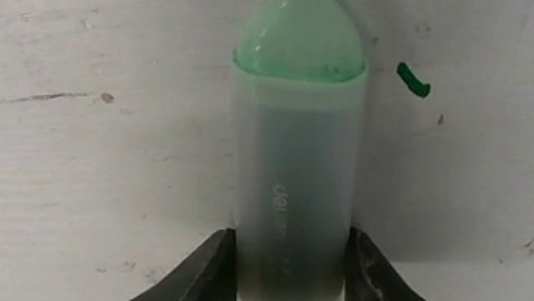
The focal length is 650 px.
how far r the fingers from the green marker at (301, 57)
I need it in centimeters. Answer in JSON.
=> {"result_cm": 5.5}
